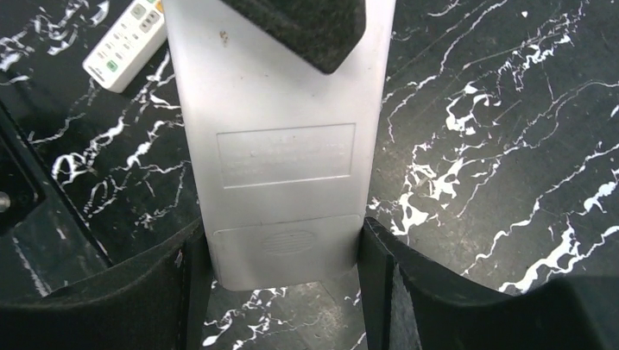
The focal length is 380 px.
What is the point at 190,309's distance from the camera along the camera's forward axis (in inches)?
4.13

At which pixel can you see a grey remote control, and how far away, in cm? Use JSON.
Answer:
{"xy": [281, 133], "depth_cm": 9.8}

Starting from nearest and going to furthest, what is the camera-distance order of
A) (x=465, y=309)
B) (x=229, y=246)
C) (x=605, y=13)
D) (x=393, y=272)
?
(x=465, y=309), (x=393, y=272), (x=229, y=246), (x=605, y=13)

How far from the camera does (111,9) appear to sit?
1.167ft

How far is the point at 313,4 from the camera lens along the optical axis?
2.59 inches

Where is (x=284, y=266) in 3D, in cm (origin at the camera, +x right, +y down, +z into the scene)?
(-0.9, 3.1, 12.7)

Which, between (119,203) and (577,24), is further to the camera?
(119,203)

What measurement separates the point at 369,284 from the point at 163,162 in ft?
0.909

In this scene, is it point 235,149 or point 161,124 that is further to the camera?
point 161,124

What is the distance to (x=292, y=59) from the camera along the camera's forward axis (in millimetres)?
88

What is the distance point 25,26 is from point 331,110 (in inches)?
16.50

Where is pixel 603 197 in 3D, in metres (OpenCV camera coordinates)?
(0.226, 0.018, 0.287)

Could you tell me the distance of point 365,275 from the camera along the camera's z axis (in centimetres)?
12.2

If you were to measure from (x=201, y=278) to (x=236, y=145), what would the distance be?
48 mm

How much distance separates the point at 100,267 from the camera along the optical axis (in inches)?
13.70

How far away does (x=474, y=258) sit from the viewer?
298mm

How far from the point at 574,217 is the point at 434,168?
0.367 feet

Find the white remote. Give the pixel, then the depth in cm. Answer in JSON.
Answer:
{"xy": [125, 38], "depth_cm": 32.9}

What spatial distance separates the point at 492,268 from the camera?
296mm
